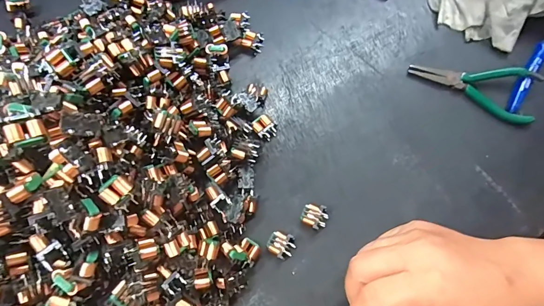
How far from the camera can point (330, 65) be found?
36.6cm

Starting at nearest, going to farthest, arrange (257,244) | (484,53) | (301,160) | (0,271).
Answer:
(0,271), (257,244), (301,160), (484,53)

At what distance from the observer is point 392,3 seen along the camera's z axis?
0.389m

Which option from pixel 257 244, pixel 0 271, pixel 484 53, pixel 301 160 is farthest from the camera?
pixel 484 53

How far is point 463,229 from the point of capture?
0.319 m

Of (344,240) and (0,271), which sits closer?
(0,271)

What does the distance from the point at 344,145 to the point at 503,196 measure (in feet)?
0.506

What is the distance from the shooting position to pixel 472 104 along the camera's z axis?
350mm

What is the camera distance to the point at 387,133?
34.3cm

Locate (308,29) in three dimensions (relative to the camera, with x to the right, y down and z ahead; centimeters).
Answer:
(3.9, -13.5, 37.9)

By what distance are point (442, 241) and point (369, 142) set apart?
0.129 meters

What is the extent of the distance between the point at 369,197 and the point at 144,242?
200mm

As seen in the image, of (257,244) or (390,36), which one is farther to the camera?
(390,36)

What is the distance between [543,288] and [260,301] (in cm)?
20.3

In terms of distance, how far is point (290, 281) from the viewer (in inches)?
11.88

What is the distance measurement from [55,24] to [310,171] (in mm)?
286

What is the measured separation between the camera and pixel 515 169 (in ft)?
1.086

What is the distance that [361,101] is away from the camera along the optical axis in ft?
1.161

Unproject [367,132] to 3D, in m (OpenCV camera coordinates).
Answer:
(0.094, -0.020, 0.342)

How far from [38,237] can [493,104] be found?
402 millimetres

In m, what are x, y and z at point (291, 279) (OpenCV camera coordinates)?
(0.017, 0.110, 0.302)

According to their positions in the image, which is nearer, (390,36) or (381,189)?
(381,189)

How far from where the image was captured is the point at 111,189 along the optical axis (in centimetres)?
22.6
